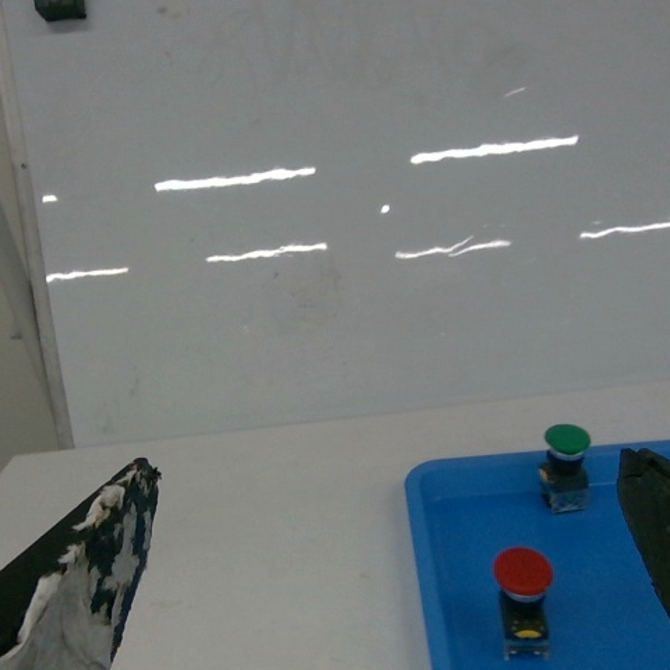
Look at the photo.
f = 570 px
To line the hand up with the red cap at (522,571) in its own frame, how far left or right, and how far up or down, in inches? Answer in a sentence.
The in-plane displacement from the gripper axis to the red cap at (522,571) amounts to 4.2 inches right and 9.4 inches down.
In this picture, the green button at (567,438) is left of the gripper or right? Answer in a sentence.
For alignment with the green button at (567,438), the direction of travel is right.
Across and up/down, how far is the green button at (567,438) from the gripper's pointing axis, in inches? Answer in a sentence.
In the end effector's frame, pointing the fingers straight at the green button at (567,438) calls for a shift of 7.1 inches right and 9.6 inches down.
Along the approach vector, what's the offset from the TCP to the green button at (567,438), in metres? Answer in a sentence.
Counting only the direction the gripper points, the green button at (567,438) is ahead of the jaw tips by 0.296 metres.
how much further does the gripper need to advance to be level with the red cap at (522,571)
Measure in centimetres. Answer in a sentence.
The approach depth from the fingertips to the red cap at (522,571) is about 16.1 centimetres.
